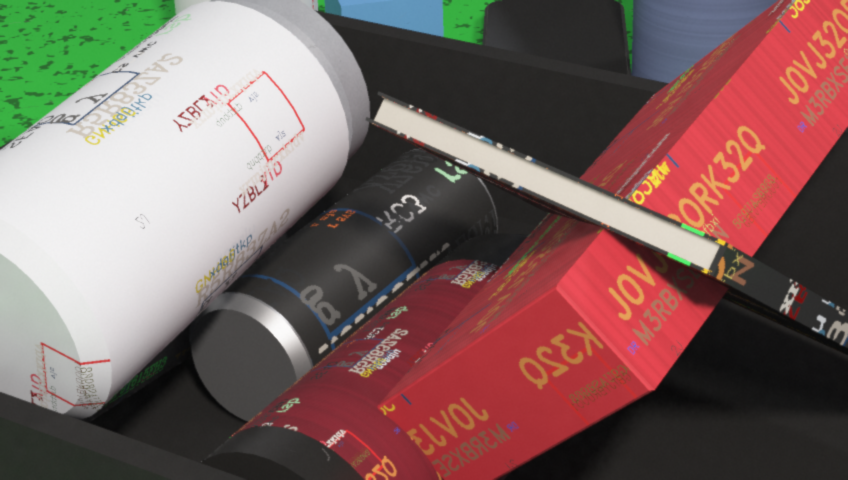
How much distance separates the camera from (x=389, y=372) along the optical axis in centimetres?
56.2

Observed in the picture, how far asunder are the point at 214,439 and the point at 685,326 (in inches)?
8.41

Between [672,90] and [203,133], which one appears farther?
[672,90]

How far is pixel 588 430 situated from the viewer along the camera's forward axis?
648 millimetres

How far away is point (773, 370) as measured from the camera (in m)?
0.677

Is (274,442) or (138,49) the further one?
(138,49)

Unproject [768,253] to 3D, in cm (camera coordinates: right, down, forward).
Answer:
(13.3, 0.5, 72.4)

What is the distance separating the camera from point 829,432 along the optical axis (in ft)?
2.107

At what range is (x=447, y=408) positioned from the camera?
0.531 metres

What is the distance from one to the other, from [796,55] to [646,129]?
56mm

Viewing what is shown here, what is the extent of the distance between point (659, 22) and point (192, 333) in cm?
31.1

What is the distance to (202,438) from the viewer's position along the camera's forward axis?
0.651 metres

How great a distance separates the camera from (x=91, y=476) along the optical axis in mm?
527

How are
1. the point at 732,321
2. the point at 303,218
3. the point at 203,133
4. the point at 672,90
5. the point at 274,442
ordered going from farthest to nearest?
the point at 303,218
the point at 732,321
the point at 672,90
the point at 203,133
the point at 274,442

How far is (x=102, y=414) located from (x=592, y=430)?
17.4cm

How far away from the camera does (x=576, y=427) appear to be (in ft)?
1.660

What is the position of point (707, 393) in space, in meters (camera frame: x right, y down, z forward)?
(0.101, 0.055, 0.665)
